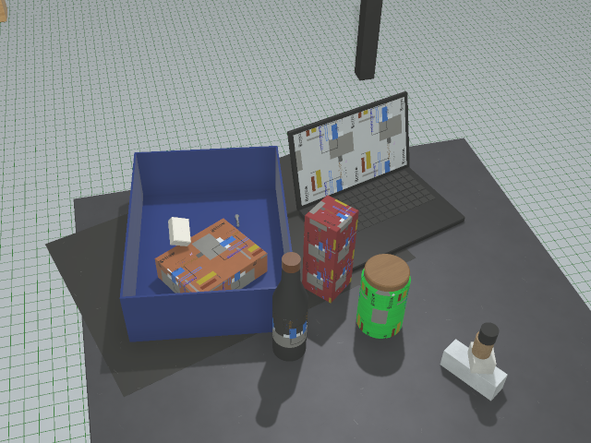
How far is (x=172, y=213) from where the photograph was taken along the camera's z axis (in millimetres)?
1518

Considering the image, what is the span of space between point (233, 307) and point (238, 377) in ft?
0.39

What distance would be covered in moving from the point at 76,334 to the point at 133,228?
3.518 ft

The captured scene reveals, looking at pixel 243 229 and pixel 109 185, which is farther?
pixel 109 185

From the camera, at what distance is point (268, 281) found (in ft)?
4.54

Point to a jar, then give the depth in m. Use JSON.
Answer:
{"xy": [383, 295], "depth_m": 1.204}

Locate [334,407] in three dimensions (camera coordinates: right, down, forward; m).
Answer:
(0.066, 0.311, 1.186)

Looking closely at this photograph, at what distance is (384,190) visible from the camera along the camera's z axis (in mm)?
1572

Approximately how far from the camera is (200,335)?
1.28 meters

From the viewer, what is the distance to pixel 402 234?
4.830 ft

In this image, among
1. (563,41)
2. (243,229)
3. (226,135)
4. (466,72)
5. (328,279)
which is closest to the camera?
(328,279)

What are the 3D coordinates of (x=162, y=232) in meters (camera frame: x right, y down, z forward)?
(-0.278, 0.022, 1.477)

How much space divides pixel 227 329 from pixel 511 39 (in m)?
3.03

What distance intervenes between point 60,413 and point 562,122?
8.009 ft

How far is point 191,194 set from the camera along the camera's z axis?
1.56m

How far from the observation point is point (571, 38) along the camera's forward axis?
379.0 cm

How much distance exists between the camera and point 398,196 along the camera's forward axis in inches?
61.38

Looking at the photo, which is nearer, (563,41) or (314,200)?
(314,200)

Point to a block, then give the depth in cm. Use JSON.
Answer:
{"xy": [462, 370], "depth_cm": 121.6}
